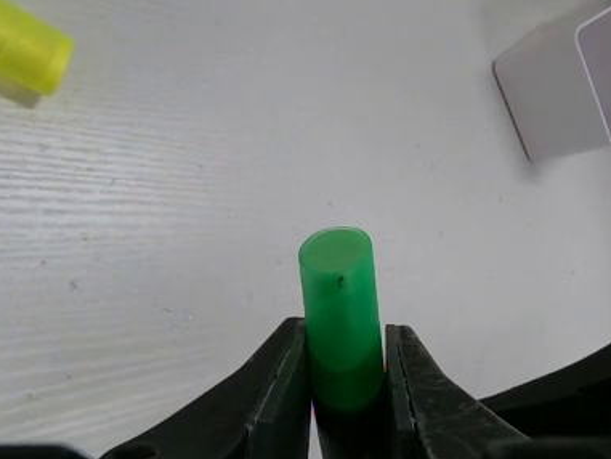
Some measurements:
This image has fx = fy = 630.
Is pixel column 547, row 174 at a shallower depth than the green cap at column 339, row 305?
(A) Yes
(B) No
B
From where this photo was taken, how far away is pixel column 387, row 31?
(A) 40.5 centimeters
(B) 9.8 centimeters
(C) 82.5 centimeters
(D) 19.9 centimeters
A
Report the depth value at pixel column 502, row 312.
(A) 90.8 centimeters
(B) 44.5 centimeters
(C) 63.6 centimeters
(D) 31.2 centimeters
B
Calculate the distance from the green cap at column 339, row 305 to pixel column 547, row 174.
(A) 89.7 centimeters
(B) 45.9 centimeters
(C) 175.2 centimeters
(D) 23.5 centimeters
B
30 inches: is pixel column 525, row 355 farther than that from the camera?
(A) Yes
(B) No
B
